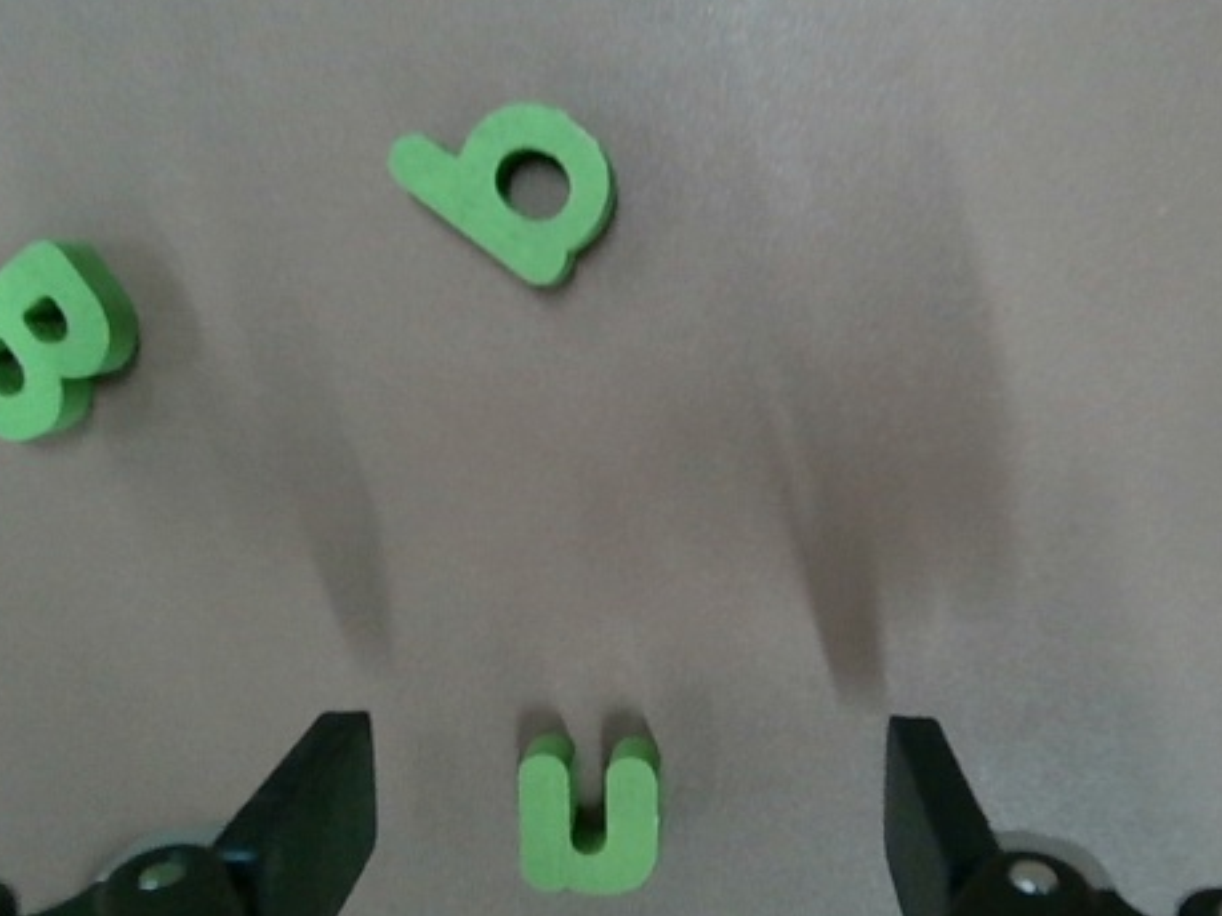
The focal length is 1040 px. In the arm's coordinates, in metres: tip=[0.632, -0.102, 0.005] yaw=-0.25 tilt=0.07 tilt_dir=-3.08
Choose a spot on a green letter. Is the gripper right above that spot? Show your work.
Green letter: at (19, 347)
Spot straight below the gripper: (631, 776)
Offset right in the picture ≈ -0.101 m
Offset up in the picture ≈ 0.070 m
Picture right, in the arm's axes = (cos(yaw), sin(yaw)) = (cos(-0.25), sin(-0.25)) = (0.969, -0.247)
Picture up, in the arm's axes = (-sin(yaw), cos(yaw)) = (0.247, 0.969)
Move = offset right × picture right + offset up × picture up = -0.101 × (0.969, -0.247) + 0.070 × (0.247, 0.969) = (-0.081, 0.093) m
New position = tip + move = (0.632, -0.102) + (-0.081, 0.093) = (0.551, -0.009) m
Distance to move = √((-0.081)² + 0.093²) = 0.123 m
Lined up (within 0.02 m)? 0.123 ≥ 0.02, so no
